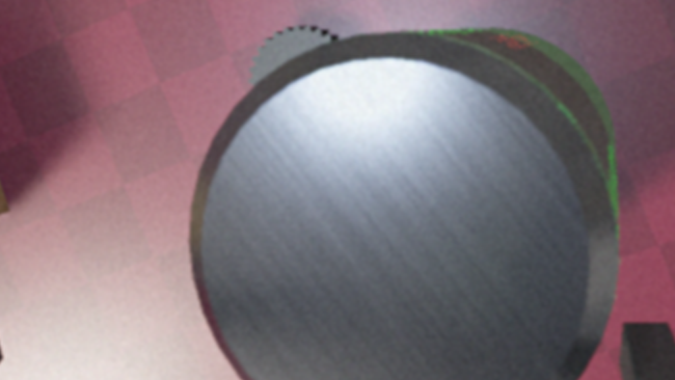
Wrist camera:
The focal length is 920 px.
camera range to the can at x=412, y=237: 13 centimetres
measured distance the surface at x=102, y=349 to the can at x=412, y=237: 19 centimetres
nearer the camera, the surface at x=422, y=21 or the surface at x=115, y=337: the surface at x=422, y=21
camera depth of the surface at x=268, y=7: 26 centimetres
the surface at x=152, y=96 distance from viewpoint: 28 centimetres
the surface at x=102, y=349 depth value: 30 centimetres
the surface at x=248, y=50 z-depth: 27 centimetres
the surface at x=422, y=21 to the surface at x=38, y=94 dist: 12 centimetres
